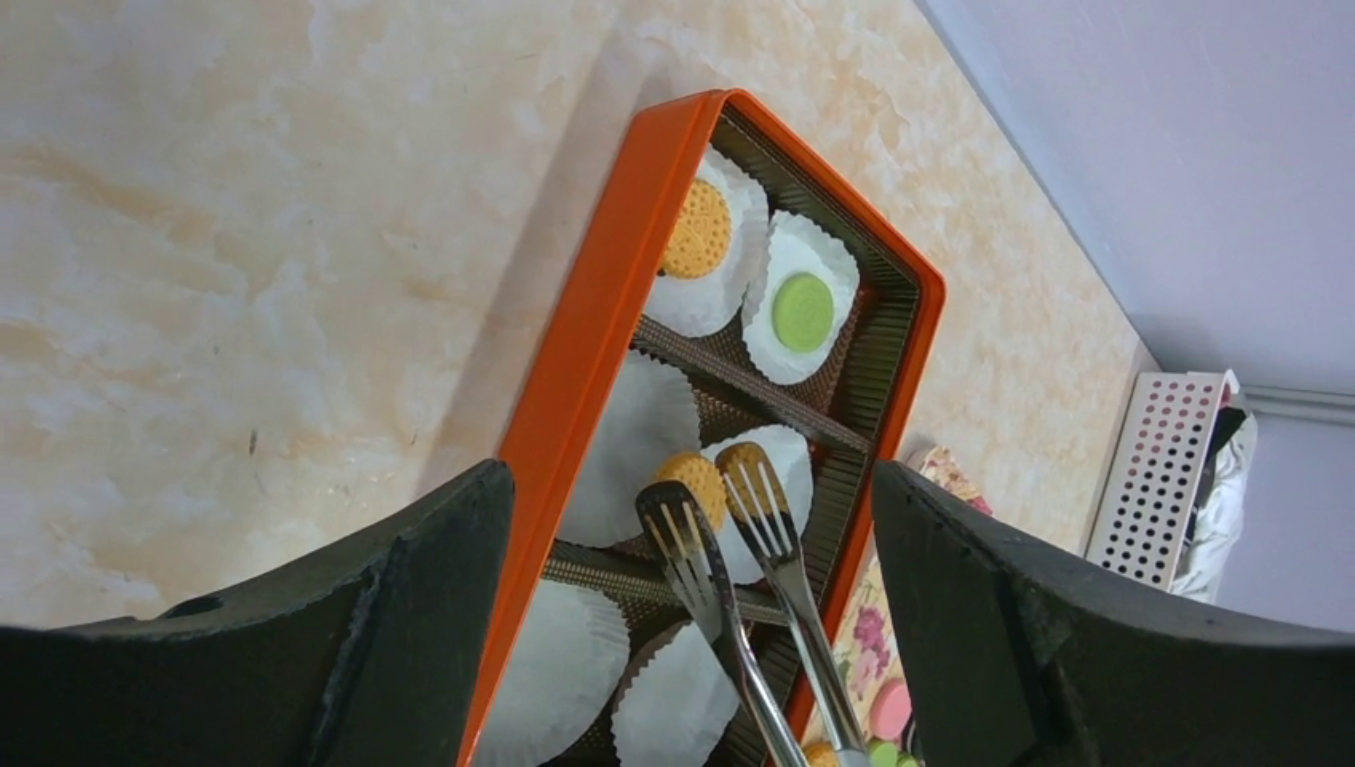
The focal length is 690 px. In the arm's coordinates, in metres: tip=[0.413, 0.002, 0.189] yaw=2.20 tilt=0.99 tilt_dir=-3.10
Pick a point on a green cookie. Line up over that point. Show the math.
Green cookie: at (804, 312)
Going straight down, the gripper lands at: (421, 398)
Error right in the picture ≈ 0.214 m
Error up in the picture ≈ 0.035 m
Picture right, in the arm's axes = (cos(yaw), sin(yaw)) = (cos(2.20), sin(2.20)) = (-0.589, 0.808)
Picture up, in the arm's axes = (-sin(yaw), cos(yaw)) = (-0.808, -0.589)
Move = error right × picture right + error up × picture up = 0.214 × (-0.589, 0.808) + 0.035 × (-0.808, -0.589) = (-0.154, 0.152) m
Goal = tip + move = (0.413, 0.002) + (-0.154, 0.152) = (0.259, 0.154) m
Length of the move = √((-0.154)² + 0.152²) = 0.216 m
Lined up before moving (within 0.02 m)? 0.216 ≥ 0.02, so no
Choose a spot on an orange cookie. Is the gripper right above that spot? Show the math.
Orange cookie: at (699, 229)
Going straight down, the gripper lands at: (421, 398)
Error right in the picture ≈ 0.129 m
Error up in the picture ≈ 0.075 m
Picture right, in the arm's axes = (cos(yaw), sin(yaw)) = (cos(2.20), sin(2.20)) = (-0.589, 0.808)
Picture up, in the arm's axes = (-sin(yaw), cos(yaw)) = (-0.808, -0.589)
Move = error right × picture right + error up × picture up = 0.129 × (-0.589, 0.808) + 0.075 × (-0.808, -0.589) = (-0.137, 0.060) m
Goal = tip + move = (0.413, 0.002) + (-0.137, 0.060) = (0.276, 0.062) m
Length of the move = √((-0.137)² + 0.060²) = 0.150 m
Lined up (within 0.02 m)? 0.150 ≥ 0.02, so no
